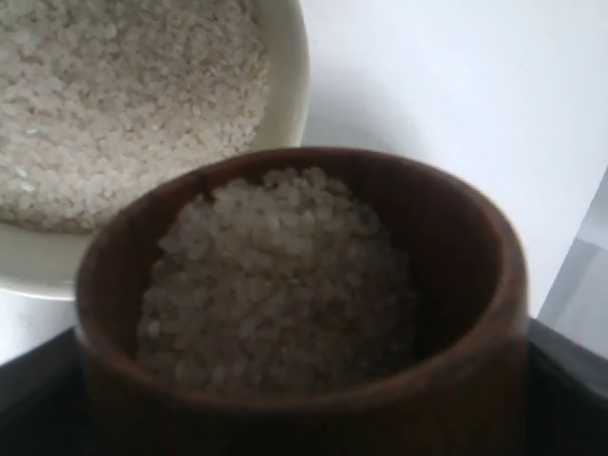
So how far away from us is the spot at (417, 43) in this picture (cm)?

25.4

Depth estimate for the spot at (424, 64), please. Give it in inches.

10.3

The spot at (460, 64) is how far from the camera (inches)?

10.9

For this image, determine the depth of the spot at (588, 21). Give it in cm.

34.5

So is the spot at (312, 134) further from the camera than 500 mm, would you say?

No

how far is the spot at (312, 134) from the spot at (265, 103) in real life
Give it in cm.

5.9

